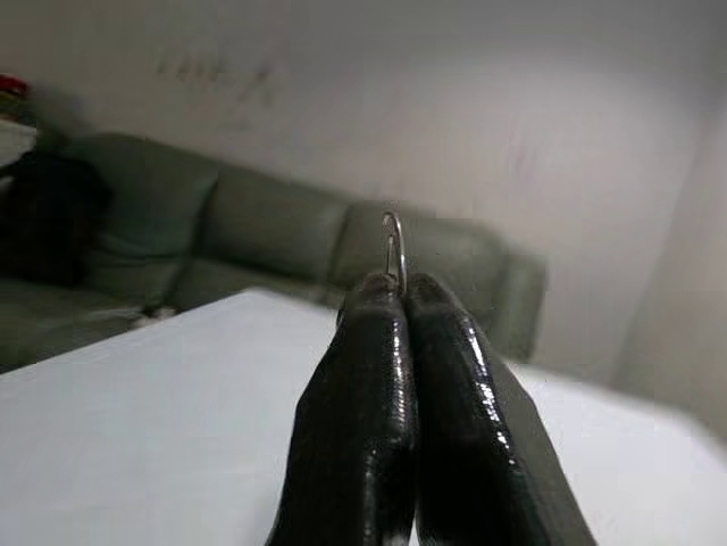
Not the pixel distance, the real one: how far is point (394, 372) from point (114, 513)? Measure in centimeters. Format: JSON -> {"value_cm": 27.4}
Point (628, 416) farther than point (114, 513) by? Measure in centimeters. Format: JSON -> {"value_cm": 54.4}
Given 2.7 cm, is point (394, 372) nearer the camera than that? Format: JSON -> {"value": false}
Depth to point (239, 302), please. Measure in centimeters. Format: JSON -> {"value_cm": 84.8}
